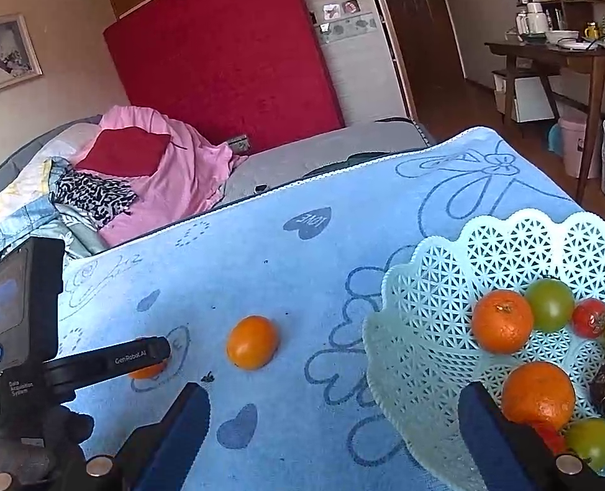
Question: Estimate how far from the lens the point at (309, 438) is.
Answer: 8.3 inches

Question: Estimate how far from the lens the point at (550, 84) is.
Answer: 85.1 inches

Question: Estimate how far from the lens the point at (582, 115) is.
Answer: 67.1 inches

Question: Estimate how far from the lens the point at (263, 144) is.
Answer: 123.3 inches

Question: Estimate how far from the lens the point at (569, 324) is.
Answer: 7.8 inches

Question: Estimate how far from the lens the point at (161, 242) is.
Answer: 23.1 inches

